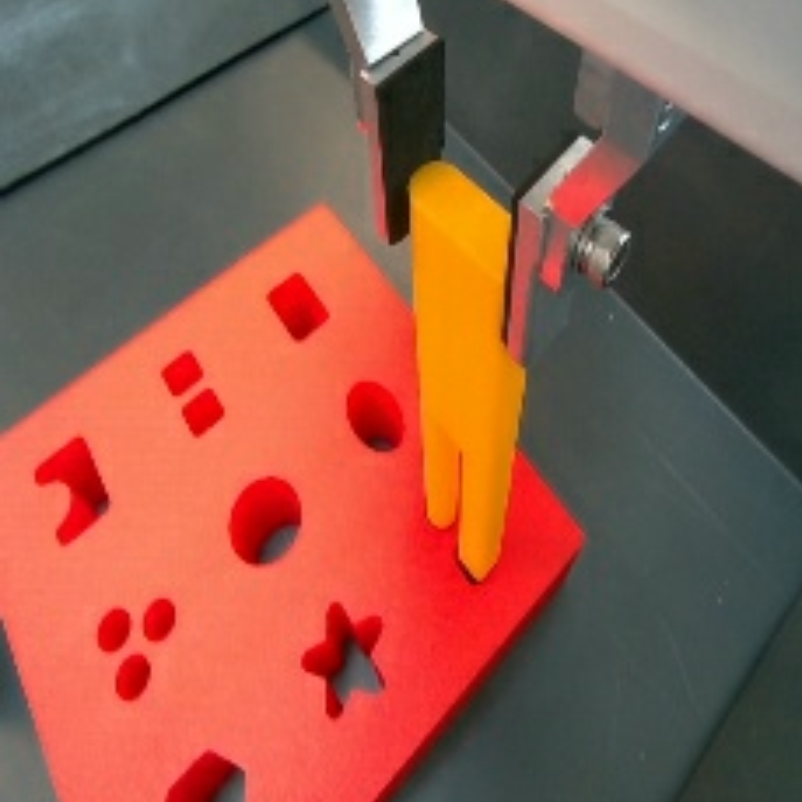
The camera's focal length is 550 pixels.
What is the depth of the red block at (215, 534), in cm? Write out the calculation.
Physical size ≈ 22.8 cm
Edges: (95, 373), (397, 776)
Apparent size = sqrt((397 - 95)^2 + (776 - 373)^2) = 504 px
Distance = focal length * physical size / apparent size = 550 * 22.8 / 504 = 24.9 cm
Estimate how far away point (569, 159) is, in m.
0.113
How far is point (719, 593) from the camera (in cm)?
30.8
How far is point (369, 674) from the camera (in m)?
0.282
